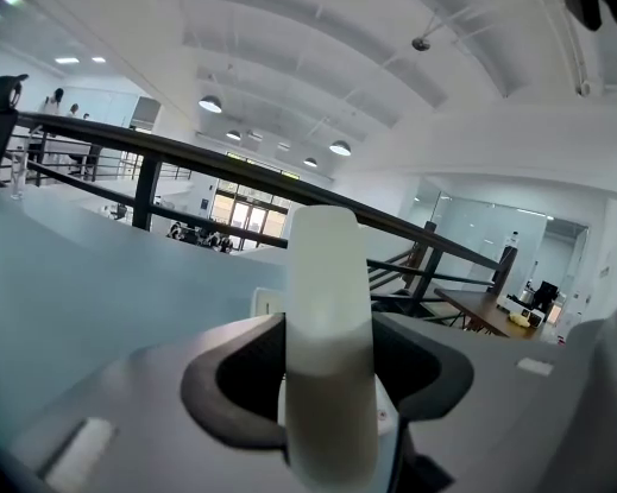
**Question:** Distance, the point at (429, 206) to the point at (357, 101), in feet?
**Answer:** around 11 feet

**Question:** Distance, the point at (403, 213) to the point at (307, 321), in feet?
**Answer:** around 14 feet

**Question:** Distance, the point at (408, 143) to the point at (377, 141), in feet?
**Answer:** around 4 feet

